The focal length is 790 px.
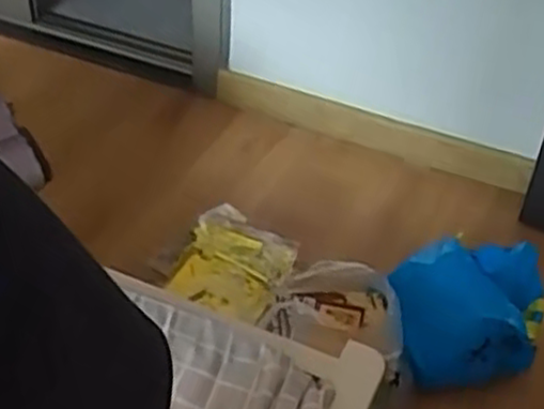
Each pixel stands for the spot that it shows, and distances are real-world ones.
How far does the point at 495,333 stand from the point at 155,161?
39.62 inches

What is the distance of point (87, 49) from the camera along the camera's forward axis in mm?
2141

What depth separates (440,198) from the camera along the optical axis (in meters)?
1.702

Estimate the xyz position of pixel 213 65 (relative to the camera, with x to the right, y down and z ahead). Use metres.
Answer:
(-0.147, -0.345, 1.982)

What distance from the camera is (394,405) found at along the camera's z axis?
50.30 inches

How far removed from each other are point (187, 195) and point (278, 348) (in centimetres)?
106.0

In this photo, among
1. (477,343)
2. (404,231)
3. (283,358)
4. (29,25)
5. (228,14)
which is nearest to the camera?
(283,358)

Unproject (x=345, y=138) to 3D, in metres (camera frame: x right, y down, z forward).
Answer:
(0.176, -0.157, 1.901)

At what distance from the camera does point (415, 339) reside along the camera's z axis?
1392mm

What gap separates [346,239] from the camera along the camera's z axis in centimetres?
180.6

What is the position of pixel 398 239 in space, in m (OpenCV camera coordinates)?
(0.277, 0.076, 1.748)

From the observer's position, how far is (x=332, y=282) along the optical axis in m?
1.391

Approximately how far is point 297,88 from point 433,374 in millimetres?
849

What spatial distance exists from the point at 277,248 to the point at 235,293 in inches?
5.61

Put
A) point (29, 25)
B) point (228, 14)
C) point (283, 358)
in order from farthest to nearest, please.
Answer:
1. point (29, 25)
2. point (228, 14)
3. point (283, 358)

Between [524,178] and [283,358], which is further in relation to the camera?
[524,178]

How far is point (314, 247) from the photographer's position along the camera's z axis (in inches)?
72.89

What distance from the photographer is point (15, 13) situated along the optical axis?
2.223 m

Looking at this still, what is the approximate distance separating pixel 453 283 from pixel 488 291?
0.221 ft

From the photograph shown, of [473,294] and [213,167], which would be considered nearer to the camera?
[473,294]

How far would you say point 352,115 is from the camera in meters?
1.910

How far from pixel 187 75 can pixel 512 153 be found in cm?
83.6

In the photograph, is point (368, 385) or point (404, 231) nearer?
point (368, 385)
